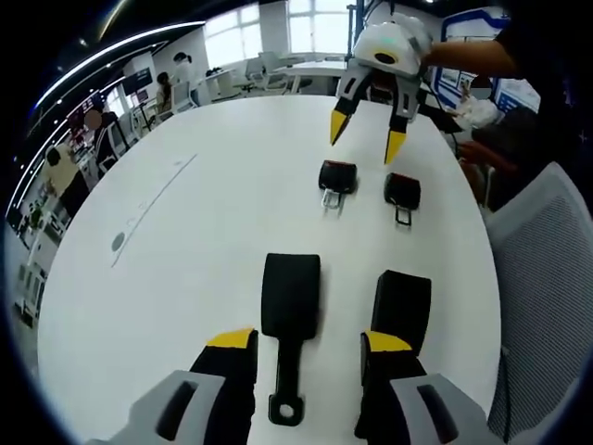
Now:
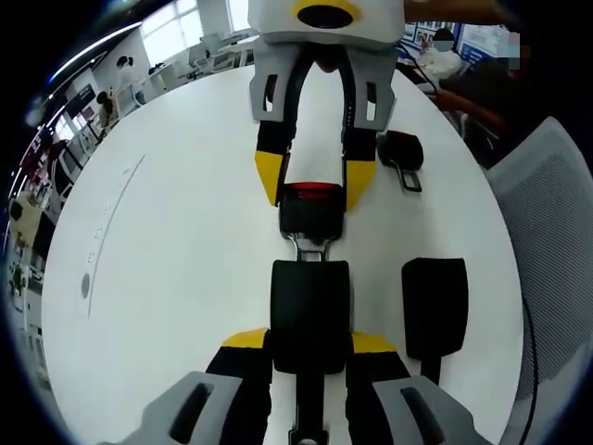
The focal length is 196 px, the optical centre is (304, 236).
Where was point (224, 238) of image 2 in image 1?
[249, 232]
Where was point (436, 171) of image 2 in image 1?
[432, 212]
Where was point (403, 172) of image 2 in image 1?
[398, 209]
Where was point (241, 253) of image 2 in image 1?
[259, 245]
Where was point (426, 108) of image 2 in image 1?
[442, 155]
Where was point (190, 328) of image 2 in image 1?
[204, 290]
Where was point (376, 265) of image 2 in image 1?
[358, 274]
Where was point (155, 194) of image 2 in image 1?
[200, 188]
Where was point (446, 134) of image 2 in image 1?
[453, 181]
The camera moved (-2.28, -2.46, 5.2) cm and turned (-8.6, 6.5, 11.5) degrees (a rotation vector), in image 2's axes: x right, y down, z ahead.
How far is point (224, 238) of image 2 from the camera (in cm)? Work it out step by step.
Same point in image 1: (249, 232)
Lens distortion: small
Corrected for the turn = (249, 232) rotated by (8.6, -6.5, -11.5) degrees = (221, 216)
Shift in y = 216 − 238 = -22 px
Pixels from centre = 216 − 236 = -20 px
Depth = (focal length × move down − pixels from centre × move ahead) / shift = (196 × (-2.46) − (-20) × 5.2) / (-22) = (-482.16 − (-104)) / (-22) = -378.16 / (-22) = 17.2 cm
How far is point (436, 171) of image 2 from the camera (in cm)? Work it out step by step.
Same point in image 1: (432, 212)
Lens distortion: too large to triangulate
Depth by eye ≈ 19.6 cm
